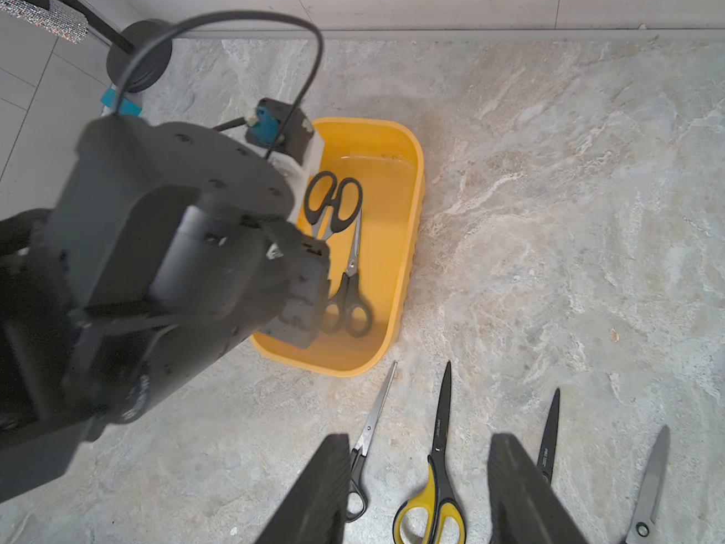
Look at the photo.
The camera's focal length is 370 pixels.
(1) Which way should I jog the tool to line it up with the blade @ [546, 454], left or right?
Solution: Right
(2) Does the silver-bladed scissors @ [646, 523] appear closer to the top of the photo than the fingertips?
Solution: No
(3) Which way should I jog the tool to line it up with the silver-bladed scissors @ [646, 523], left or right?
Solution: Right
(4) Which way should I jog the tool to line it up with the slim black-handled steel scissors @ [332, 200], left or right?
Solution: Left
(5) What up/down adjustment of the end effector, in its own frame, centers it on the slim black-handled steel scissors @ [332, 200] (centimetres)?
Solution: 8.1 centimetres down
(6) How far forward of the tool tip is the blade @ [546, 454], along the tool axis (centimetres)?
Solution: About 16.8 centimetres
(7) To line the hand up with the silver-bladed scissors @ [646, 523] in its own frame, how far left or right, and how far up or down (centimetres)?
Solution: 19.6 centimetres right, 26.1 centimetres down
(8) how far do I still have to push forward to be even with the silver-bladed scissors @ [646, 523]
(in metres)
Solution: About 0.123 metres
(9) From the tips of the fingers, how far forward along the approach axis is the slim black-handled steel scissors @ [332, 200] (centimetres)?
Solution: About 37.1 centimetres
